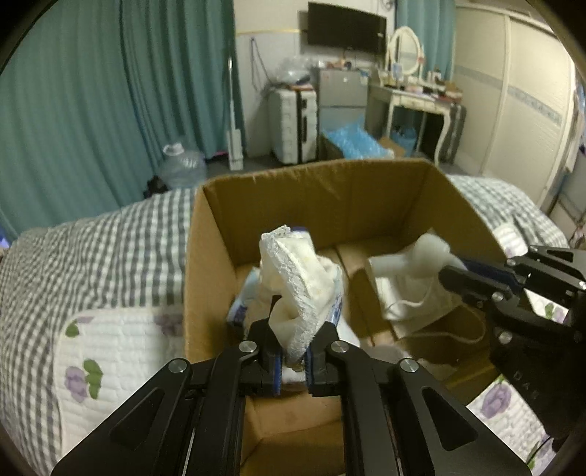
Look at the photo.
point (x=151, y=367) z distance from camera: 16 centimeters.
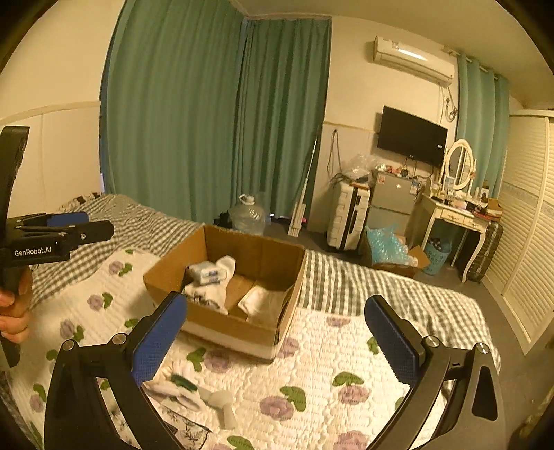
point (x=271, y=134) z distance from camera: 206 centimeters.
